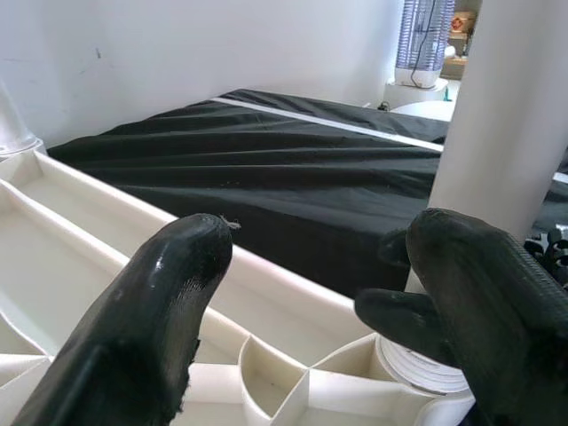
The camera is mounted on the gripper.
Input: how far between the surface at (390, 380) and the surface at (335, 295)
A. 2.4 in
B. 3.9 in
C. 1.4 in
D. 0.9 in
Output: A.
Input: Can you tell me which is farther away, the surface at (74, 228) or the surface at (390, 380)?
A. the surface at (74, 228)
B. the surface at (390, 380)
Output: A.
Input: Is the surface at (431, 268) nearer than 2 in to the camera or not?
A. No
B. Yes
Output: A.
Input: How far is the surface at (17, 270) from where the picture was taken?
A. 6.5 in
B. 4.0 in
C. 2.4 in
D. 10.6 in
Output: D.
